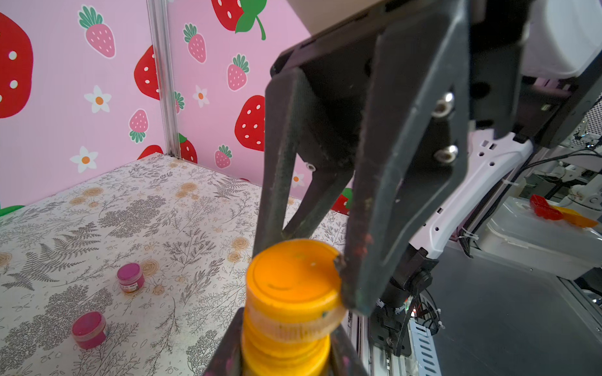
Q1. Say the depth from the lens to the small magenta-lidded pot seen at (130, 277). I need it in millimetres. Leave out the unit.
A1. 342

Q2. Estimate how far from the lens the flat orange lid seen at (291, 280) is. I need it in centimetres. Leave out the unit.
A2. 6.6

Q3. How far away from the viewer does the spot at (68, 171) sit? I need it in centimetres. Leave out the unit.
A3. 51.7

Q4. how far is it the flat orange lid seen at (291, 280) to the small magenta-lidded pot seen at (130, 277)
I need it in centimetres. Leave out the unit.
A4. 40.4

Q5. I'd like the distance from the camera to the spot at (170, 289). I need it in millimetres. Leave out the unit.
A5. 371

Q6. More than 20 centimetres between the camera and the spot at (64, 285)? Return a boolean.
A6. True

